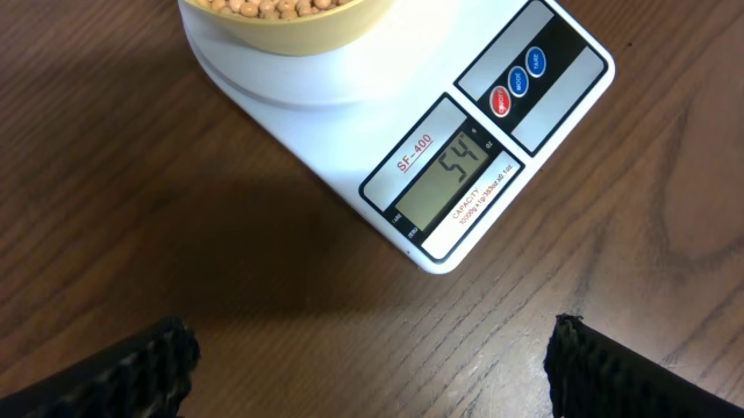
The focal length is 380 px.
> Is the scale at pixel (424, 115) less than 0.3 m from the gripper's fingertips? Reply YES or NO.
YES
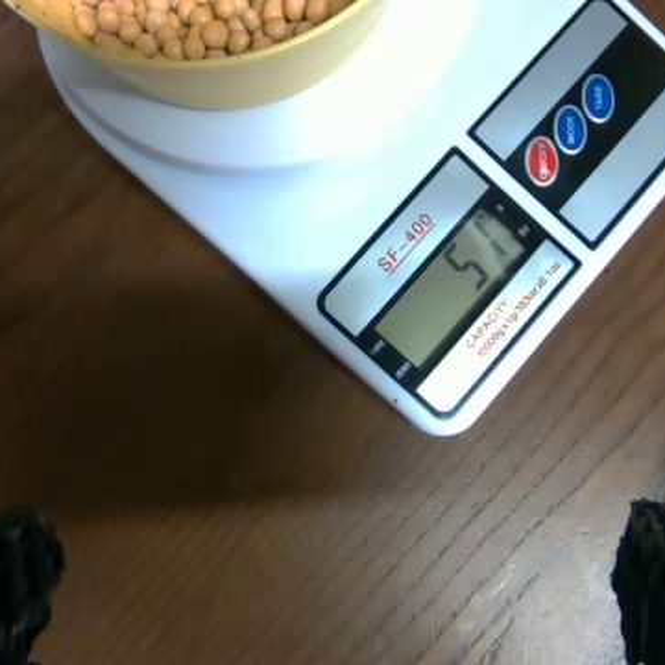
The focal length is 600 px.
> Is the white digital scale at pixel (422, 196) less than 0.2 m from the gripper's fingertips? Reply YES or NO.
YES
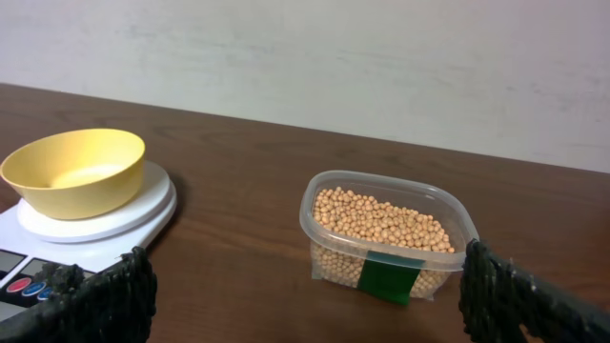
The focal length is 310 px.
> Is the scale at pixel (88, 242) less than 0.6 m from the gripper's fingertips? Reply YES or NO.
YES
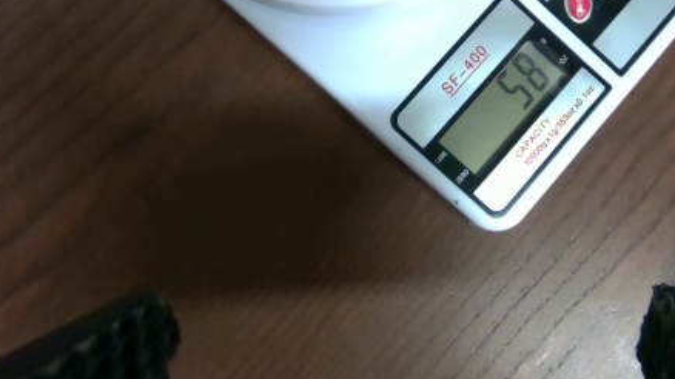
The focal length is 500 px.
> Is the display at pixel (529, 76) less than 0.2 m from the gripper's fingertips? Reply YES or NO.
YES
